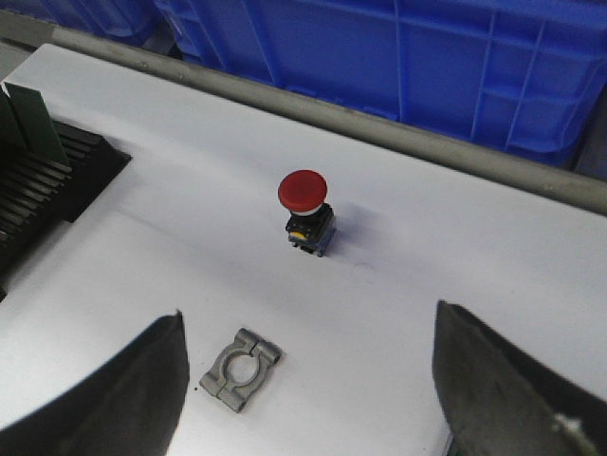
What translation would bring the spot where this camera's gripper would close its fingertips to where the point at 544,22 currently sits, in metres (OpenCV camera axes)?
(0.132, -0.141, 0.145)

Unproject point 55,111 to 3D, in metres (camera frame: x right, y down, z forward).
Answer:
(-0.310, -0.131, 0.577)

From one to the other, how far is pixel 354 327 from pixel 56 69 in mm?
529

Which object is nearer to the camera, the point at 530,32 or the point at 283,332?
the point at 530,32

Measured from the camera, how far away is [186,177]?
48.3 centimetres

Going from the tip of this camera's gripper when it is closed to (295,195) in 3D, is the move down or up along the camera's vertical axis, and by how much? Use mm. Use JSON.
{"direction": "up", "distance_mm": 49}

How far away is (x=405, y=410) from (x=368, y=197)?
186 millimetres

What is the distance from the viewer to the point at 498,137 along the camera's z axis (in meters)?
0.379

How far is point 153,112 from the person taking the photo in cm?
54.2

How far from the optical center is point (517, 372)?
0.268ft

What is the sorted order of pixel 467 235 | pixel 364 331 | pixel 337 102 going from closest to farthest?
pixel 364 331
pixel 467 235
pixel 337 102

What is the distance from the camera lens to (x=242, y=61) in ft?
1.578

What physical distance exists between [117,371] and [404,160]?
38.9 centimetres

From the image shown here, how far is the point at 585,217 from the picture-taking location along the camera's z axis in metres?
0.384

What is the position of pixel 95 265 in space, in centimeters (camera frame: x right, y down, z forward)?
(-20.2, 4.5, 44.5)

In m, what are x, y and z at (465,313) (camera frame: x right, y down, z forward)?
(0.037, 0.022, 0.108)

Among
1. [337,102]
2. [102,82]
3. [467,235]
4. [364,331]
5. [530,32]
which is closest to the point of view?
[530,32]

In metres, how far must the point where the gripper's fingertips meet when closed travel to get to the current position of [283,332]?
0.269

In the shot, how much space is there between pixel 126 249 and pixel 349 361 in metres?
0.240

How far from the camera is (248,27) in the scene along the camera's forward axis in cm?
43.1

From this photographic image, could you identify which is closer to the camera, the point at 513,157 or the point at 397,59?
the point at 397,59

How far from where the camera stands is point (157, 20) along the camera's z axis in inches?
22.39

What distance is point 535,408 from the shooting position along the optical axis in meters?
0.071

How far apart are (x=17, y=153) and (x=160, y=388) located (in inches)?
19.65

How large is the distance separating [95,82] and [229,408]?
447mm

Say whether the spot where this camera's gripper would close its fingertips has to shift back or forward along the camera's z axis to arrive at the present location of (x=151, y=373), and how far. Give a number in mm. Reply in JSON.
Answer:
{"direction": "back", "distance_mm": 24}

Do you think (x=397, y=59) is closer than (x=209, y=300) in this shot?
Yes
